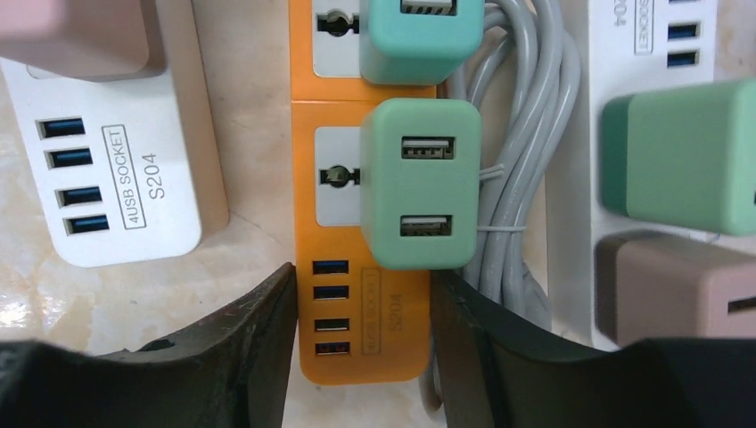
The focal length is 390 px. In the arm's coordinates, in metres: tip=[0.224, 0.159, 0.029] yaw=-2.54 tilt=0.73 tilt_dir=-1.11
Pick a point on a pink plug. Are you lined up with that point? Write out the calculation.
Pink plug: pixel (85, 39)
Where the gripper would land, going straight down: (368, 269)
Offset right in the picture: about -0.070 m
Offset up in the picture: about 0.068 m
Picture right, in the arm's axes = (cos(yaw), sin(yaw)) = (cos(-2.54), sin(-2.54)) = (-0.824, -0.566)
Picture up, in the arm's axes = (-sin(yaw), cos(yaw)) = (0.566, -0.824)
Move = offset right * picture right + offset up * picture up = -0.070 * (-0.824, -0.566) + 0.068 * (0.566, -0.824) = (0.096, -0.016) m
Goal = tip + move = (0.224, 0.159) + (0.096, -0.016) = (0.320, 0.143) m
Length of the move = sqrt(0.096^2 + (-0.016)^2) = 0.097 m
Lined up (within 0.02 m)? 0.097 >= 0.02, so no
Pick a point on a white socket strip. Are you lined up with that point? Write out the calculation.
White socket strip: pixel (148, 137)
Where the gripper would land, going straight down: (368, 269)
Offset right in the picture: about -0.071 m
Offset up in the picture: about 0.048 m
Picture right, in the arm's axes = (cos(yaw), sin(yaw)) = (cos(-2.54), sin(-2.54)) = (-0.824, -0.566)
Picture up, in the arm's axes = (-sin(yaw), cos(yaw)) = (0.566, -0.824)
Move = offset right * picture right + offset up * picture up = -0.071 * (-0.824, -0.566) + 0.048 * (0.566, -0.824) = (0.086, 0.001) m
Goal = tip + move = (0.224, 0.159) + (0.086, 0.001) = (0.310, 0.160) m
Length of the move = sqrt(0.086^2 + 0.001^2) = 0.086 m
Lined up (within 0.02 m)? 0.086 >= 0.02, so no
